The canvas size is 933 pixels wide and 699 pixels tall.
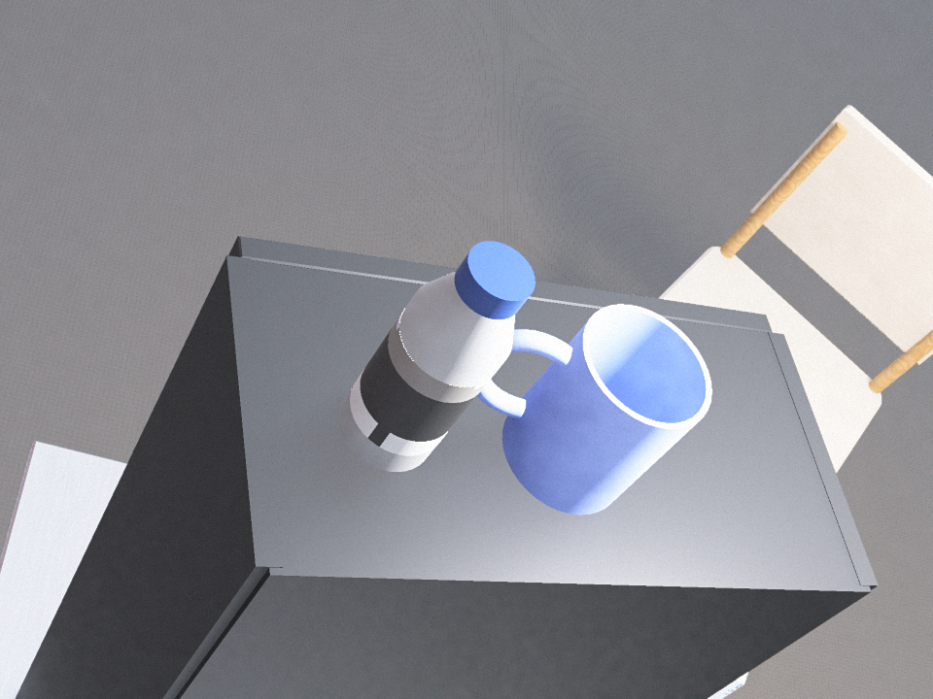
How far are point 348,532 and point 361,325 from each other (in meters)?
0.12

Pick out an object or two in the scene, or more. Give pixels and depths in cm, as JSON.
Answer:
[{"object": "bottle", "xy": [436, 358], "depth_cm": 52.6}]

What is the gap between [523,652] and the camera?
0.66m

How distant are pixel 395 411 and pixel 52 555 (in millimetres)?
680

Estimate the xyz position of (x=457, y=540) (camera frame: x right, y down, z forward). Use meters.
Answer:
(-0.004, 0.086, 0.583)

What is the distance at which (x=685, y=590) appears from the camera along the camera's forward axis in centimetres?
63.1

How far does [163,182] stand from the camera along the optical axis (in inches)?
102.42

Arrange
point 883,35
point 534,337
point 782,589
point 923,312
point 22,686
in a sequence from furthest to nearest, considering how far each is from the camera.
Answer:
point 883,35 > point 923,312 > point 22,686 > point 782,589 > point 534,337

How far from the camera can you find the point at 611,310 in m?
0.59

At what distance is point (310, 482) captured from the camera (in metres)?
0.57

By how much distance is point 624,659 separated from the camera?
70.1cm

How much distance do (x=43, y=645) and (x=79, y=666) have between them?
13.9cm

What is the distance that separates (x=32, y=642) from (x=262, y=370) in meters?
0.61

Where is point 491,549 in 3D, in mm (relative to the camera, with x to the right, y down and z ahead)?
(11, 91, 588)

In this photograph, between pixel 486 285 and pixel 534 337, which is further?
pixel 534 337

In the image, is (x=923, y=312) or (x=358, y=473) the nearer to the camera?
(x=358, y=473)

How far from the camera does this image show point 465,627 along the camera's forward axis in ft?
2.04

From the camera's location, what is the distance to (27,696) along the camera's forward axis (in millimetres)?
986
